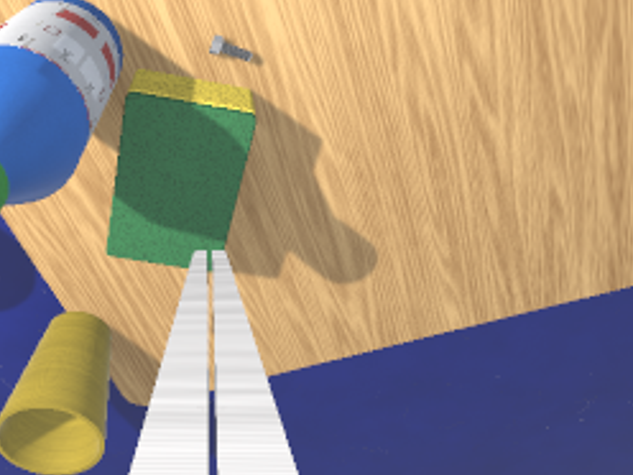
For the sponge @ (x=179, y=167) and the bottle @ (x=8, y=118), whose distance to the camera is larger? Answer: The sponge.
Taking 90 cm as the threshold, is the spot at pixel (x=126, y=397) beyond it from the camera? Return a boolean. Answer: False
Depth of the bolt @ (x=228, y=49) from the viewer? Answer: 27.2 cm.
The bolt @ (x=228, y=49) from the sponge @ (x=179, y=167), distance? Answer: 6.8 cm.
